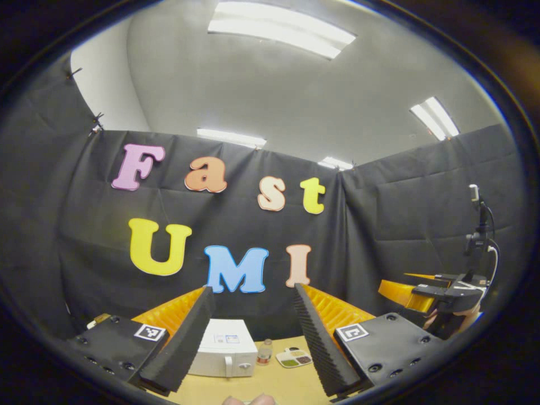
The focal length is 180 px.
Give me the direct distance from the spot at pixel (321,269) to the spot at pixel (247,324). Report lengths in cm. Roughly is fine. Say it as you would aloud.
Sixty-three centimetres
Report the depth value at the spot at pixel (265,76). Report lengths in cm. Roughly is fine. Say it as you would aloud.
One hundred eighty-four centimetres
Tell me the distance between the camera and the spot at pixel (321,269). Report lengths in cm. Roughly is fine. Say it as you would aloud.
One hundred ten centimetres
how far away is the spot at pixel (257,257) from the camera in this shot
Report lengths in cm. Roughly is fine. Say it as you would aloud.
Ninety-nine centimetres
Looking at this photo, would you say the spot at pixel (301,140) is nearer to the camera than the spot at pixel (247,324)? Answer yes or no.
No
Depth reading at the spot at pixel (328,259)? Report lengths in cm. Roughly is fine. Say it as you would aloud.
One hundred thirteen centimetres
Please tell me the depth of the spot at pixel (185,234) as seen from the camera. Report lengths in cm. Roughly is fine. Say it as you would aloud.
Eighty-six centimetres
